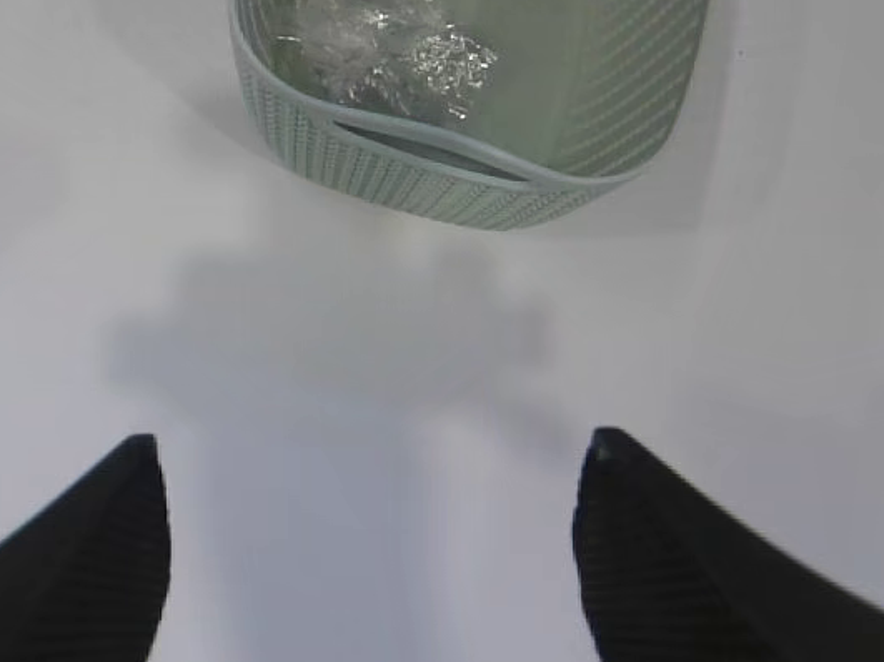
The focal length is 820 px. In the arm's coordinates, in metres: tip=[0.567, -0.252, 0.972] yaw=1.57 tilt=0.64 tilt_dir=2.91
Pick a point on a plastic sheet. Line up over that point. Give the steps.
Plastic sheet: at (375, 50)
Going straight down, the gripper lands at: (275, 447)
Offset right in the picture ≈ 0.036 m
Offset up in the picture ≈ 0.152 m
Picture right, in the arm's axes = (cos(yaw), sin(yaw)) = (cos(1.57), sin(1.57)) = (0.001, 1.000)
Picture up, in the arm's axes = (-sin(yaw), cos(yaw)) = (-1.000, 0.001)
Move = offset right · picture right + offset up · picture up = 0.036 · (0.001, 1.000) + 0.152 · (-1.000, 0.001) = (-0.152, 0.036) m
Target = tip + move = (0.567, -0.252) + (-0.152, 0.036) = (0.415, -0.216) m
Distance to move = √((-0.152)² + 0.036²) = 0.156 m
Lined up to begin with (within 0.02 m)? 0.156 ≥ 0.02, so no
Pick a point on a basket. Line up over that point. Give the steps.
Basket: at (392, 183)
Going straight down, the gripper lands at: (275, 447)
Offset right in the picture ≈ 0.037 m
Offset up in the picture ≈ 0.090 m
Picture right, in the arm's axes = (cos(yaw), sin(yaw)) = (cos(1.57), sin(1.57)) = (0.001, 1.000)
Picture up, in the arm's axes = (-sin(yaw), cos(yaw)) = (-1.000, 0.001)
Move = offset right · picture right + offset up · picture up = 0.037 · (0.001, 1.000) + 0.090 · (-1.000, 0.001) = (-0.090, 0.037) m
Target = tip + move = (0.567, -0.252) + (-0.090, 0.037) = (0.477, -0.215) m
Distance to move = √((-0.090)² + 0.037²) = 0.097 m
Lined up to begin with (within 0.02 m)? 0.097 ≥ 0.02, so no
